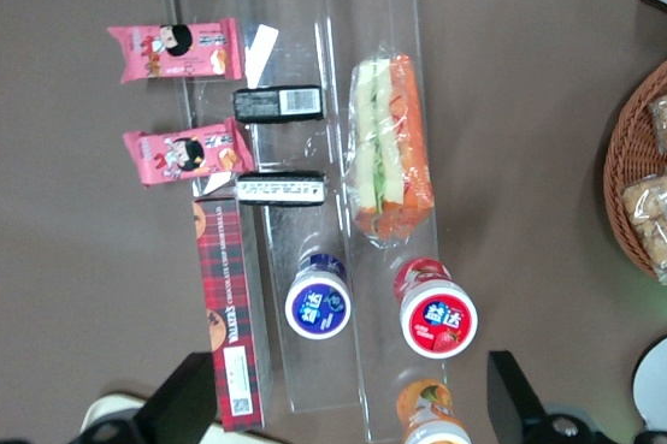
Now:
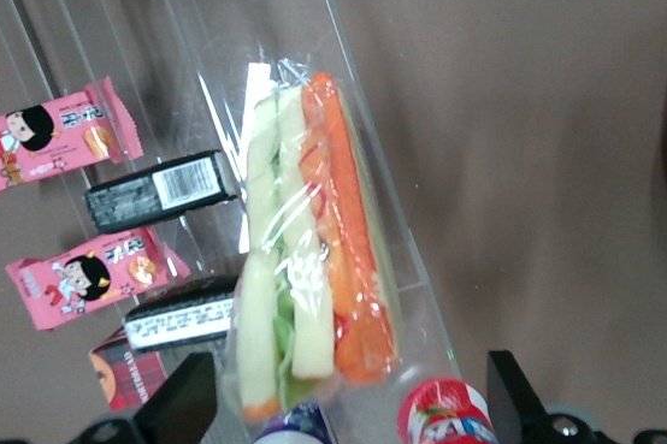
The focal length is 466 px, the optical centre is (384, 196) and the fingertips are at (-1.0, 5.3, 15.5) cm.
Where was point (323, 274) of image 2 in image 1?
[401, 161]
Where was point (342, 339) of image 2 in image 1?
[407, 193]
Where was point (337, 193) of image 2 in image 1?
[410, 124]
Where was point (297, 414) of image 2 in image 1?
[333, 264]
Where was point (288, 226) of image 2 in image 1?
[382, 135]
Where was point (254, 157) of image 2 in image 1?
[362, 94]
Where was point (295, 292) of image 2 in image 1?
[386, 165]
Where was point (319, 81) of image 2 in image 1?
[402, 59]
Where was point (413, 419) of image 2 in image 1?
[409, 274]
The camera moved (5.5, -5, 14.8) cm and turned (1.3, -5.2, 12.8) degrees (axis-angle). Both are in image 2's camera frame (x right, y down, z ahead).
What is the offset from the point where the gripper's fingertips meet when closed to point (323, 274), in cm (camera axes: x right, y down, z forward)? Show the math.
Match in image 1: (401, 161)
Lens distortion: small
Without the rotation = (401, 161) rotated by (-1.3, 5.2, -12.8) degrees = (436, 164)
Parallax in x = 436 - 323 = 113 px
Pixels from centre = 436 - 384 = 52 px
Depth = (focal length * move right - pixels from centre * move ahead) / parallax = (466 * 5.5 - 52 * 14.8) / 113 = (2563 - 769.6) / 113 = 1793.4 / 113 = 15.9 cm
Right of the camera = (x - centre x) * depth / focal length = (323 - 384) * 15.9 / 466 = -2.1 cm
Down from the camera = (y - centre y) * depth / focal length = (274 - 196) * 15.9 / 466 = 2.7 cm
Offset = (right, down, depth) - fingertips = (-2.1, 2.7, 15.9) - (-1.0, 5.3, 15.5) = (-1.1, -2.6, 0.4) cm
Between the fingers? no
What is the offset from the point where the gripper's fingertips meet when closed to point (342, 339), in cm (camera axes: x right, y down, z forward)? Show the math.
Match in image 1: (407, 193)
Lens distortion: small
Without the rotation = (407, 193) rotated by (-1.3, 5.2, -12.8) degrees = (449, 194)
Parallax in y = 194 - 339 = -145 px
Pixels from centre = 194 - 196 = -2 px
Depth = (focal length * move down - pixels from centre * move ahead) / parallax = (466 * (-5) - (-2) * 14.8) / (-145) = (-2330 - (-29.6)) / (-145) = -2300.4 / (-145) = 15.9 cm
Right of the camera = (x - centre x) * depth / focal length = (342 - 384) * 15.9 / 466 = -1.4 cm
Down from the camera = (y - centre y) * depth / focal length = (339 - 196) * 15.9 / 466 = 4.9 cm
Offset = (right, down, depth) - fingertips = (-1.4, 4.9, 15.9) - (-1.0, 5.3, 15.5) = (-0.4, -0.4, 0.4) cm
Between the fingers? yes
